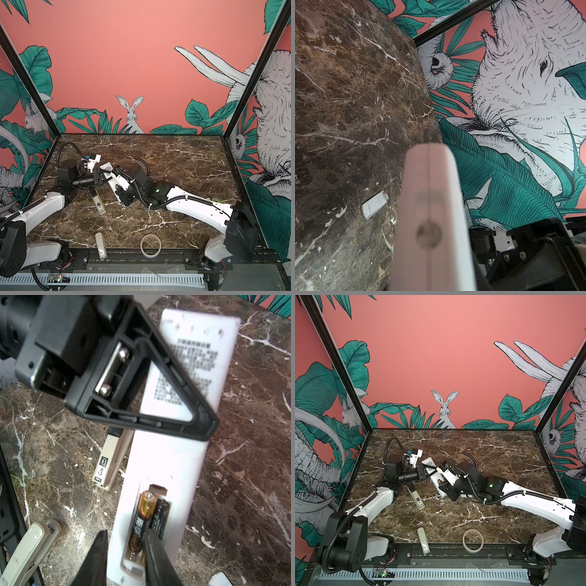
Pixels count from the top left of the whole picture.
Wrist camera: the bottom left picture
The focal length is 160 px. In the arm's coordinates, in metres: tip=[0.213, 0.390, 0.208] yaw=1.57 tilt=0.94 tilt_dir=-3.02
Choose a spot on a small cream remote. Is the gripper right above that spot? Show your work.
Small cream remote: pixel (30, 549)
Where the gripper would land: (128, 538)
Offset right in the image: about -0.169 m
Offset up in the image: about -0.016 m
Image right, in the arm's axes = (cos(yaw), sin(yaw)) = (cos(1.57), sin(1.57)) = (0.001, 1.000)
Image up, in the arm's axes = (-sin(yaw), cos(yaw)) = (-1.000, 0.001)
Move = offset right * image right + offset up * image up = -0.169 * (0.001, 1.000) + (-0.016) * (-1.000, 0.001) = (0.016, -0.169) m
New position = tip + move = (0.213, 0.390) + (0.016, -0.169) = (0.229, 0.221) m
Distance to move = sqrt(0.016^2 + (-0.169)^2) = 0.170 m
Lined up (within 0.02 m)? 0.170 >= 0.02, so no
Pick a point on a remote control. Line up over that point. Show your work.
Remote control: pixel (170, 459)
Where the gripper would land: (128, 538)
Offset right in the image: about 0.033 m
Offset up in the image: about 0.043 m
Image right, in the arm's axes = (cos(yaw), sin(yaw)) = (cos(1.57), sin(1.57)) = (0.001, 1.000)
Image up, in the arm's axes = (-sin(yaw), cos(yaw)) = (-1.000, 0.001)
Move = offset right * image right + offset up * image up = 0.033 * (0.001, 1.000) + 0.043 * (-1.000, 0.001) = (-0.043, 0.033) m
New position = tip + move = (0.213, 0.390) + (-0.043, 0.033) = (0.170, 0.423) m
Distance to move = sqrt((-0.043)^2 + 0.033^2) = 0.054 m
Lined up to begin with (within 0.02 m)? 0.054 >= 0.02, so no
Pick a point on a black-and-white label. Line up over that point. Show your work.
Black-and-white label: pixel (103, 461)
Where the gripper would land: (128, 538)
Offset right in the image: about -0.059 m
Offset up in the image: about 0.106 m
Image right, in the arm's axes = (cos(yaw), sin(yaw)) = (cos(1.57), sin(1.57)) = (0.001, 1.000)
Image up, in the arm's axes = (-sin(yaw), cos(yaw)) = (-1.000, 0.001)
Move = offset right * image right + offset up * image up = -0.059 * (0.001, 1.000) + 0.106 * (-1.000, 0.001) = (-0.106, -0.059) m
New position = tip + move = (0.213, 0.390) + (-0.106, -0.059) = (0.107, 0.331) m
Distance to move = sqrt((-0.106)^2 + (-0.059)^2) = 0.121 m
Lined up to begin with (within 0.02 m)? 0.121 >= 0.02, so no
